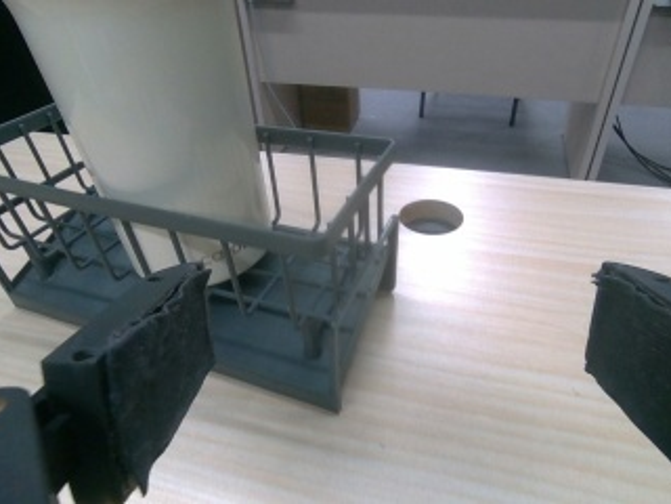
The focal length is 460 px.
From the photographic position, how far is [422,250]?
32.4 centimetres

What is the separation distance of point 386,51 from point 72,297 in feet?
4.530

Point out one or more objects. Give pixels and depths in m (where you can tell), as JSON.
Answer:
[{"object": "basket", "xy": [330, 316]}, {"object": "tumbler", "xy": [160, 127], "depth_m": 0.180}]

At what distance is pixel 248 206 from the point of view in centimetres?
22.5

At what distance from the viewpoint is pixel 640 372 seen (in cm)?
7.9

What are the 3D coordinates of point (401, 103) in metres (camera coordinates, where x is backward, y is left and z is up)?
(-2.299, -0.338, 0.750)

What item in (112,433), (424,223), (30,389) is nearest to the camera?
(112,433)

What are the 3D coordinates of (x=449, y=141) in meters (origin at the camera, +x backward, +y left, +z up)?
(-1.922, -0.489, 0.469)

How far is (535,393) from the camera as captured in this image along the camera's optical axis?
0.224 m

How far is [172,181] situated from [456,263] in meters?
0.193

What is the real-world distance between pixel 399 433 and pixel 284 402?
0.060m

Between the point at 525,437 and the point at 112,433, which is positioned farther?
the point at 525,437

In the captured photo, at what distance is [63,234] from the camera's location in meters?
0.313

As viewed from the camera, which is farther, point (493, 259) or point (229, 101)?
point (493, 259)

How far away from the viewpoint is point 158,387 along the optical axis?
0.074 metres

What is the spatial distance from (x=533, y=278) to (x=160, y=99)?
240mm

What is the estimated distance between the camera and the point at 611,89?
1.298 meters

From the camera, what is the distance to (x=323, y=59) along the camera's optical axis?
5.011ft
